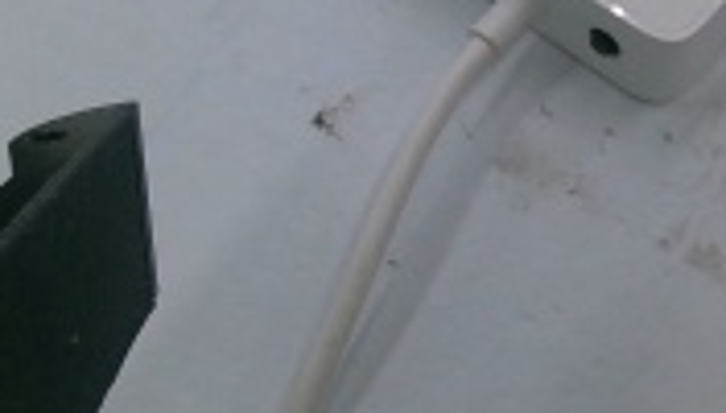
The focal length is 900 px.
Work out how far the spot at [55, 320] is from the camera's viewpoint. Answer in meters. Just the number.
0.085
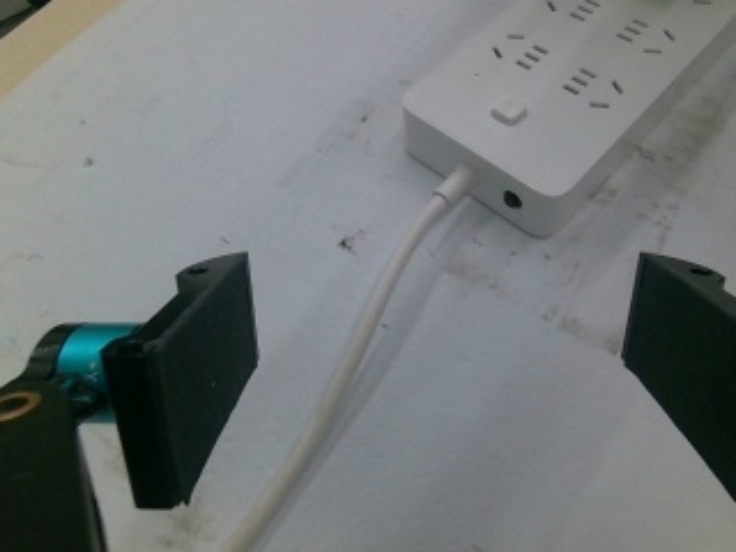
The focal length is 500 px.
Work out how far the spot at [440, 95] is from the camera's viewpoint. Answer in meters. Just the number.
0.221
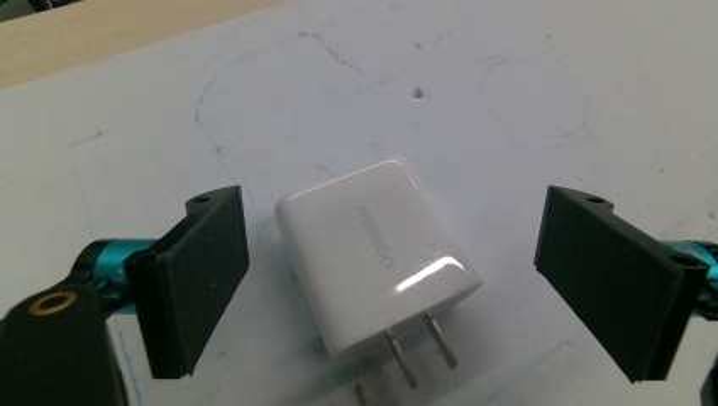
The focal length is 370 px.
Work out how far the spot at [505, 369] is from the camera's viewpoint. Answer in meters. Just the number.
0.114
